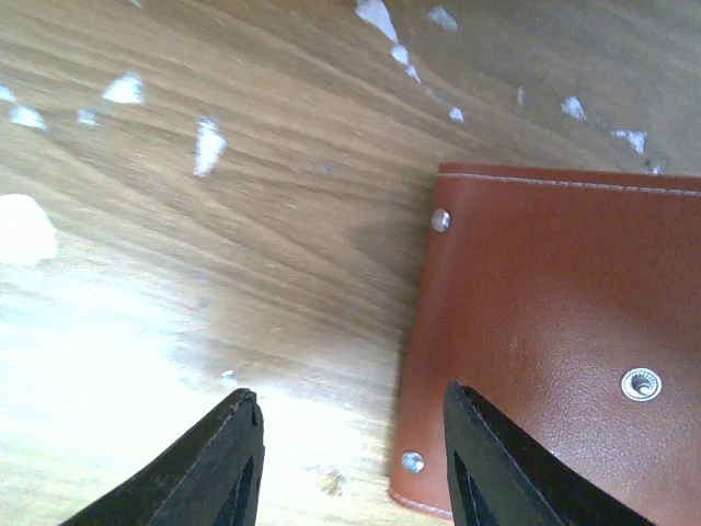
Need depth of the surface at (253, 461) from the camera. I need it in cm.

9.2

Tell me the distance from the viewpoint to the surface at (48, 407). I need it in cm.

12.0

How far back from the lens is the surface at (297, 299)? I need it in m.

0.127

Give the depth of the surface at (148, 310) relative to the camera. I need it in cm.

12.1

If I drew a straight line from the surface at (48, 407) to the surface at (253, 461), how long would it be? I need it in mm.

70

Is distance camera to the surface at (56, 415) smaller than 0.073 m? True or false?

false

